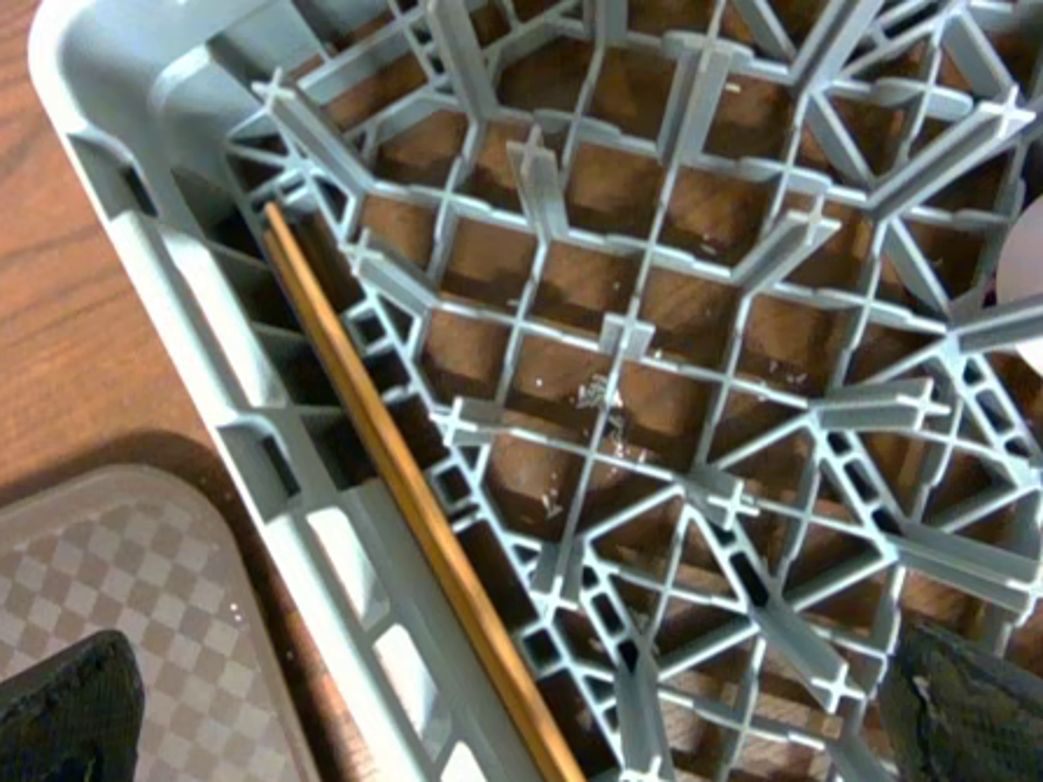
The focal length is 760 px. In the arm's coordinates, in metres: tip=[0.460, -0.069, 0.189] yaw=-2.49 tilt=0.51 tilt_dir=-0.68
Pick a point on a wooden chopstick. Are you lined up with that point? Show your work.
Wooden chopstick: at (379, 433)
Going straight down, the gripper lands at: (563, 547)
Gap right in the picture ~ -0.066 m
Gap up in the picture ~ 0.040 m
Picture right, in the arm's axes = (cos(yaw), sin(yaw)) = (cos(-2.49), sin(-2.49)) = (-0.795, -0.606)
Picture up, in the arm's axes = (-sin(yaw), cos(yaw)) = (0.606, -0.795)
Move = gap right * picture right + gap up * picture up = -0.066 * (-0.795, -0.606) + 0.040 * (0.606, -0.795) = (0.077, 0.008) m
Target = tip + move = (0.460, -0.069) + (0.077, 0.008) = (0.537, -0.061) m
Distance to move = sqrt(0.077**2 + 0.008**2) = 0.077 m
Lined up (within 0.02 m)? 0.077 >= 0.02, so no
